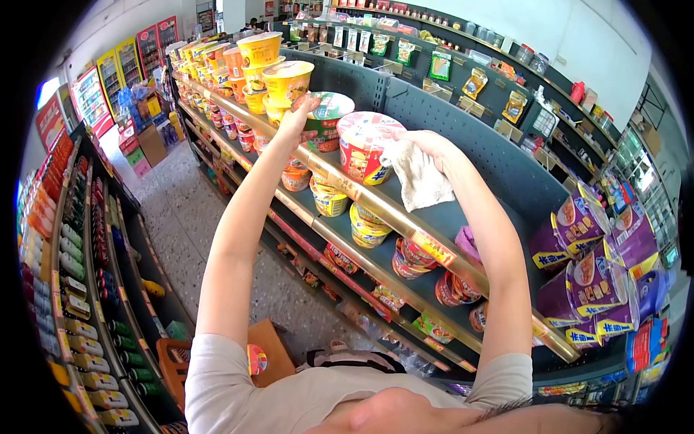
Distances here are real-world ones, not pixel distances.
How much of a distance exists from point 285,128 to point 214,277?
27.4 cm

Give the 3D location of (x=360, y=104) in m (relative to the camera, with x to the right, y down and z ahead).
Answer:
(0.011, -0.383, 0.667)

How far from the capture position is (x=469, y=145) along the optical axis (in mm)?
501

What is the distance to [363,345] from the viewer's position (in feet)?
4.32

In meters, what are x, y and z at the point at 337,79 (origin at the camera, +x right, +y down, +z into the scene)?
(-0.067, -0.479, 0.645)

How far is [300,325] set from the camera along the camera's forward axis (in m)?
1.32

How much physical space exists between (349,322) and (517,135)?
4.280ft

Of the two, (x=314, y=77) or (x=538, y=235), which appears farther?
(x=314, y=77)

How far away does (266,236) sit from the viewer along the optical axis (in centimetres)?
159.6

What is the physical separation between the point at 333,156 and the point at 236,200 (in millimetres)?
268

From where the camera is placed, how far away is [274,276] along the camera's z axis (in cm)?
148.7

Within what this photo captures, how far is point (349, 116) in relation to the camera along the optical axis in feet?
1.45

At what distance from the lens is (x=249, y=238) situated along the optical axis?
30.5 cm

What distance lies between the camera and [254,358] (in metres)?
0.67

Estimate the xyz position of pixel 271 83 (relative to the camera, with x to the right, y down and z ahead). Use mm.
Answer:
(-216, -344, 452)

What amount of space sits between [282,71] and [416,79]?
5.463 feet

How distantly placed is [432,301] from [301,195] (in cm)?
59.4

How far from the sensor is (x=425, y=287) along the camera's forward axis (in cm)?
64.7

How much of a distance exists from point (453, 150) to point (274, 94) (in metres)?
0.45
